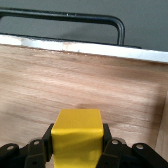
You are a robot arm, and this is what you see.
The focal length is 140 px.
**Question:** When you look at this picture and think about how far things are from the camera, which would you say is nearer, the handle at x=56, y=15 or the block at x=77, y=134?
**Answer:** The block

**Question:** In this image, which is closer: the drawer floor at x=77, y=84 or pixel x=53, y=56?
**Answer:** Pixel x=53, y=56

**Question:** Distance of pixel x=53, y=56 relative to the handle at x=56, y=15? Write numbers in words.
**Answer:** Five centimetres

